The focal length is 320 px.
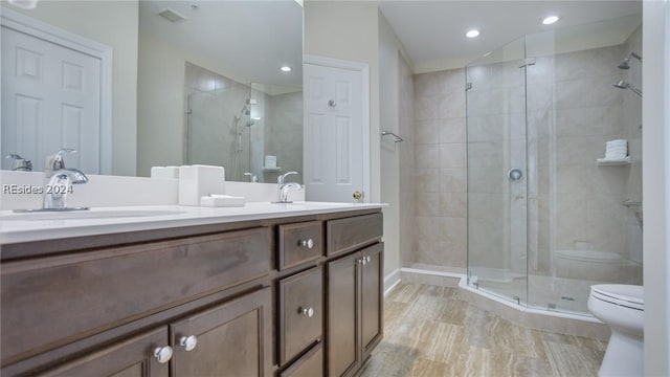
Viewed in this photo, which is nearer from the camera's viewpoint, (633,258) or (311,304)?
(311,304)

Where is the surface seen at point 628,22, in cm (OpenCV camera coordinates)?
(243, -137, 267)

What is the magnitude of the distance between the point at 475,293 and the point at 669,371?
1517 millimetres

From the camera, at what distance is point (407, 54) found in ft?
12.1

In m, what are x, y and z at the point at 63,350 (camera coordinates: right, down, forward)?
(-0.42, 0.25, 0.50)

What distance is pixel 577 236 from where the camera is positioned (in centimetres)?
288

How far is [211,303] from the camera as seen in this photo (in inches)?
29.4

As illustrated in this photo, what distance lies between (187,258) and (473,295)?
8.55ft

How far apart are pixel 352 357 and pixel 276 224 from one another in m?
0.80

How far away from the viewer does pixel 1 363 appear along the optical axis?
43cm

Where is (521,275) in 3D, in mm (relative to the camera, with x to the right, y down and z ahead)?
(1662, 778, 2871)

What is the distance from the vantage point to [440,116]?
381cm

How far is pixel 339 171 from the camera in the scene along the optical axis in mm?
2607

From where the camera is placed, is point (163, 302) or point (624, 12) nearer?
point (163, 302)

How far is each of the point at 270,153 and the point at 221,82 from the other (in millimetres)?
513

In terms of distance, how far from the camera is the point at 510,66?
3090 mm

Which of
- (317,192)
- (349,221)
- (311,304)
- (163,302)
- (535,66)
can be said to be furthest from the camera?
(535,66)

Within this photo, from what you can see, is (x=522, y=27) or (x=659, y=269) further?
(x=522, y=27)

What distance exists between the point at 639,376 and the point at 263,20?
260 centimetres

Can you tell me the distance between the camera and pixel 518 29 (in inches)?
124

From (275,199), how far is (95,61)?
1.09 metres

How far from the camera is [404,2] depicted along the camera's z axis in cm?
271

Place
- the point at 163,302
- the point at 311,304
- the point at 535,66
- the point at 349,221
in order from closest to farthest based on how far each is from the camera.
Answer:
the point at 163,302 → the point at 311,304 → the point at 349,221 → the point at 535,66
